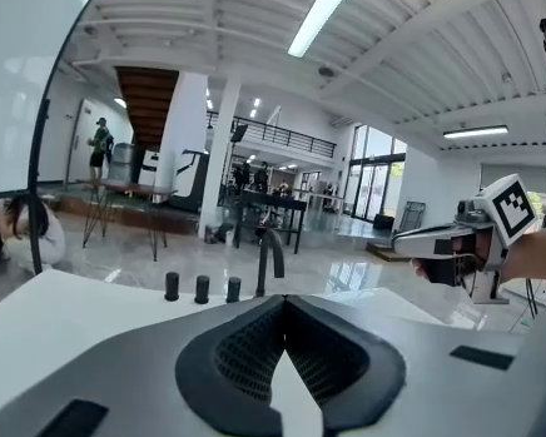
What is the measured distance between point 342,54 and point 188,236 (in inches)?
135.11

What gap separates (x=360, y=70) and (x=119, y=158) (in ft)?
14.946

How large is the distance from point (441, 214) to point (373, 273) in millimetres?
3173

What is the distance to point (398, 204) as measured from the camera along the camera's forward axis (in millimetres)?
5183

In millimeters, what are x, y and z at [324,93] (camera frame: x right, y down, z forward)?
(890, -2176, 2792)

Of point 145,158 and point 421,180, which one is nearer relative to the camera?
point 145,158

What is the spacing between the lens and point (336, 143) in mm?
4888

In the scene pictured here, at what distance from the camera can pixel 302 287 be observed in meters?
2.011

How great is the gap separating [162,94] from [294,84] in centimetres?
261.9

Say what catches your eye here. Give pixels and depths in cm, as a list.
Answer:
- faucet (278,261): 44.6 cm

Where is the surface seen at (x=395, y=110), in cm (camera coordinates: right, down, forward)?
(235.1, -205.8, 287.7)

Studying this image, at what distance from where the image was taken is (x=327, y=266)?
8.979ft

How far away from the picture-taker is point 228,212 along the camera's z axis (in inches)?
124.90

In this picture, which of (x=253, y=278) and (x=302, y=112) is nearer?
(x=253, y=278)

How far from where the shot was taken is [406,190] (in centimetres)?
495.0

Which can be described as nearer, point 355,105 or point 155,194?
point 155,194

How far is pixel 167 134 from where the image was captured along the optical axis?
8.858 ft

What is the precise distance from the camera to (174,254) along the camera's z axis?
213.2 centimetres
